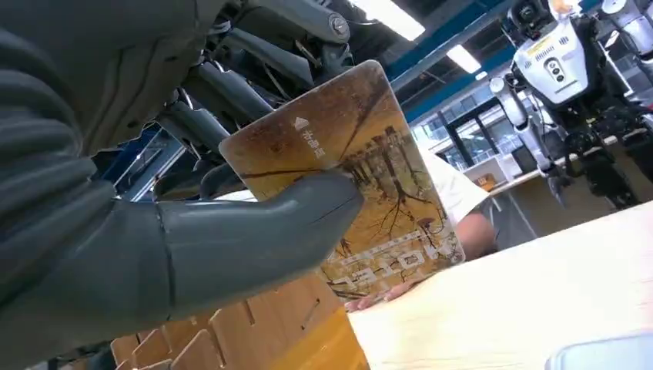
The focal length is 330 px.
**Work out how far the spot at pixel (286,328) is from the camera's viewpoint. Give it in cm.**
20.7 centimeters.

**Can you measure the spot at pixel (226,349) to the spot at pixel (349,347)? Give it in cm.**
Looks like 10.2 centimeters.

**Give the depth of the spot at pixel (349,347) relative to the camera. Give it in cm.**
Depth: 24.4 centimeters.

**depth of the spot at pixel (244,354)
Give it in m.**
It's 0.181 meters away.

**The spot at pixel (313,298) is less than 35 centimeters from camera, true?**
Yes.

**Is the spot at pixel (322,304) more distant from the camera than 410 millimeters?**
No.

